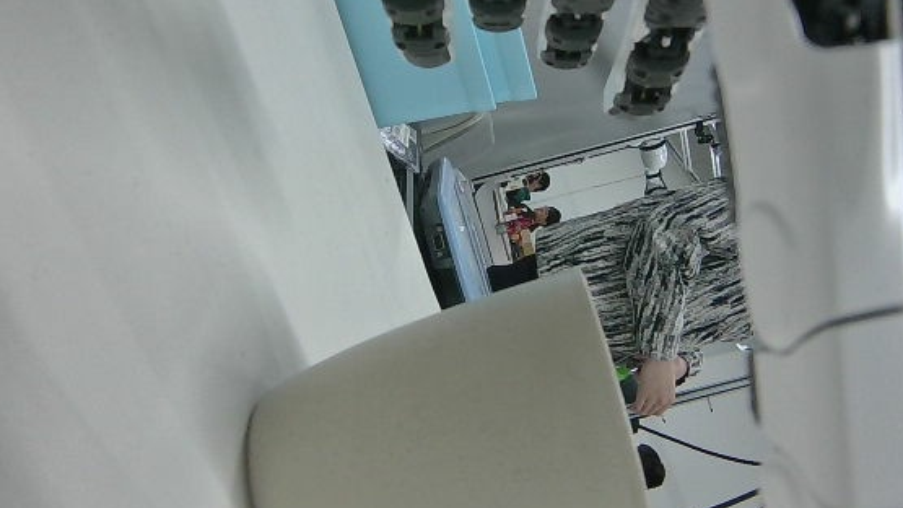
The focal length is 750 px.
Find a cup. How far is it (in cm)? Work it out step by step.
Pixel: (462, 458)
Opposite edges: (249, 497), (621, 397)
Apparent span = sqrt((621 - 249)^2 + (497 - 397)^2) = 385 px
Real span ≈ 9.9 cm
Distance = focal length * real span / apparent span = 750 * 9.9 / 385 = 19.3 cm
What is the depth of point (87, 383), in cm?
14.3
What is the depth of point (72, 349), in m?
0.141
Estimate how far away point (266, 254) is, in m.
0.252
